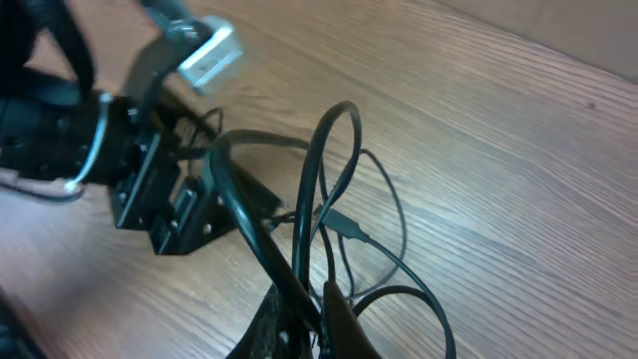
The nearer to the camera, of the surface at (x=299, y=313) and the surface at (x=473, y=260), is the surface at (x=299, y=313).
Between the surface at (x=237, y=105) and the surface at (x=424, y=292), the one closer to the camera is the surface at (x=424, y=292).
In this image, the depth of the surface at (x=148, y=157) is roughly 0.188 meters.
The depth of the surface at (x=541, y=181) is 0.386 meters.
